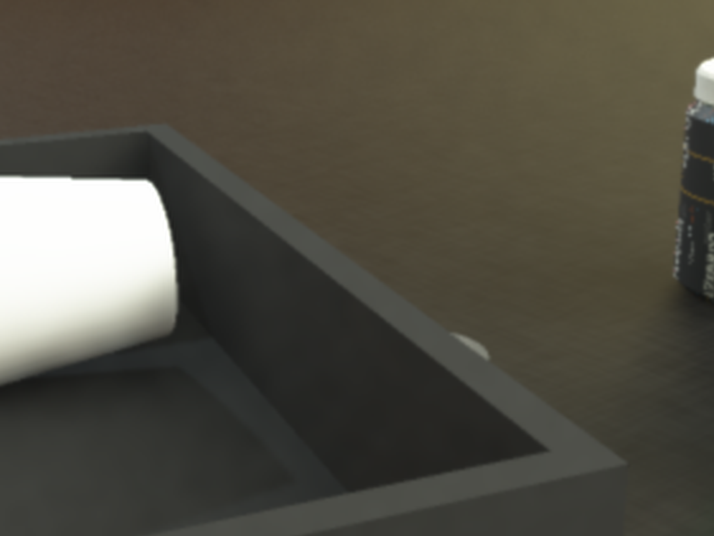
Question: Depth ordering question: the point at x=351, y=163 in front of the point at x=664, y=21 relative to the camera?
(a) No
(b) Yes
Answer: (b)

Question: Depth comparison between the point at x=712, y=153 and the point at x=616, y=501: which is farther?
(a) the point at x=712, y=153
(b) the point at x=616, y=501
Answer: (a)

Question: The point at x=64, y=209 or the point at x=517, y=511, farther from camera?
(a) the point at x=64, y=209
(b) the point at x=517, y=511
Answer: (a)

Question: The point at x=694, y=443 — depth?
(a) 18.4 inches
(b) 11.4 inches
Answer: (a)

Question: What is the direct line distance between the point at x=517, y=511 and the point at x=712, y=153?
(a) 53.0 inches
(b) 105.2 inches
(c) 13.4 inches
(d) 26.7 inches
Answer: (c)

